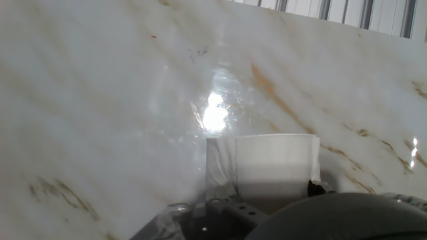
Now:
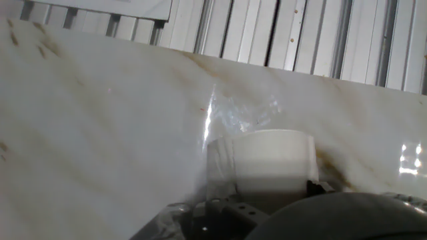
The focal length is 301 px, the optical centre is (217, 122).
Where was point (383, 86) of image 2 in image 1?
[325, 17]
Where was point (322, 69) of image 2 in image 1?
[270, 3]
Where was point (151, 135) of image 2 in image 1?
[105, 61]
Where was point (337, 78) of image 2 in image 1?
[282, 9]
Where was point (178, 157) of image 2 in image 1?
[130, 82]
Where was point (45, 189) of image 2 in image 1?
[3, 109]
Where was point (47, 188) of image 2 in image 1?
[4, 108]
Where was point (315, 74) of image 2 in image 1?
[262, 6]
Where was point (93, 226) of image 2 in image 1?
[48, 143]
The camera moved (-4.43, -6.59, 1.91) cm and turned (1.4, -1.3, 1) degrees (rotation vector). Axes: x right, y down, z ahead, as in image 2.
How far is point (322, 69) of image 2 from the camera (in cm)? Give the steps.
In image 1: (270, 3)
Lens distortion: small
Without the rotation = (270, 3) rotated by (-1.4, 1.3, -1) degrees = (275, 10)
Parallax in y = 10 - 69 = -59 px
Pixels from centre = 10 - 122 = -112 px
Depth = (focal length * move down - pixels from centre * move ahead) / parallax = (301 * (-6.59) - (-112) * 1.91) / (-59) = (-1983.59 - (-213.92)) / (-59) = -1769.67 / (-59) = 30.0 cm
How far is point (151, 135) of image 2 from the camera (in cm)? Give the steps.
In image 1: (105, 61)
Lens distortion: small
Without the rotation = (105, 61) rotated by (-1.4, 1.3, -1) degrees = (112, 71)
Parallax in y = 71 - 135 = -64 px
Pixels from centre = 71 - 122 = -51 px
Depth = (focal length * move down - pixels from centre * move ahead) / parallax = (301 * (-6.59) - (-51) * 1.91) / (-64) = (-1983.59 - (-97.41)) / (-64) = -1886.18 / (-64) = 29.5 cm
